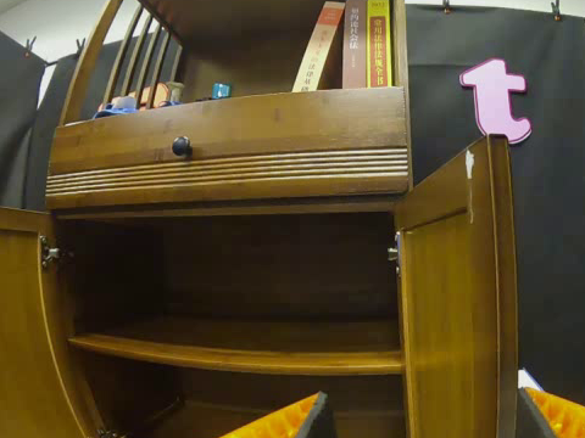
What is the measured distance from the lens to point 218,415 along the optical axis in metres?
0.84

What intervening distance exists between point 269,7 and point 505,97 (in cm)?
71.2

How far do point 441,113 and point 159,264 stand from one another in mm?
876

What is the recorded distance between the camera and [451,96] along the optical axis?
0.99m

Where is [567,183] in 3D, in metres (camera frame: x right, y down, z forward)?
(0.735, -0.114, 0.860)

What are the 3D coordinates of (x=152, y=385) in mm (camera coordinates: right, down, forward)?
(-358, 427, 807)

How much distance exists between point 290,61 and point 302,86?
0.34 meters

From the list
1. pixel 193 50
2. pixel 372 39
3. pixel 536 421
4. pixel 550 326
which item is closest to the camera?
pixel 536 421

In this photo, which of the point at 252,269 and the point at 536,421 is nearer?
the point at 536,421

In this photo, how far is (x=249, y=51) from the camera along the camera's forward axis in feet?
3.15

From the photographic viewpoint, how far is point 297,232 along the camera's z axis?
87.1cm

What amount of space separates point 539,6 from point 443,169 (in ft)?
7.34

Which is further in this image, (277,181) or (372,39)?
(372,39)

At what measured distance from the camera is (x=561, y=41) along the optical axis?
92.9 cm

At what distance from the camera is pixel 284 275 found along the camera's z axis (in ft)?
2.85

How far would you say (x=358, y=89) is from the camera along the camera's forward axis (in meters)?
0.47

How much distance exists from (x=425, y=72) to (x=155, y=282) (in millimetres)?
979

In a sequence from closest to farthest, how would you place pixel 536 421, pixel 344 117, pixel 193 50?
pixel 536 421 < pixel 344 117 < pixel 193 50

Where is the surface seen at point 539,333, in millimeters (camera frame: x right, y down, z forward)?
(625, 358, 831)

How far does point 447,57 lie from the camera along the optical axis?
3.307ft

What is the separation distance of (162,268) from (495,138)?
2.969ft

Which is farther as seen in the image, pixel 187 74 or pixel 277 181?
pixel 187 74

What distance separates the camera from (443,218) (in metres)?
0.24
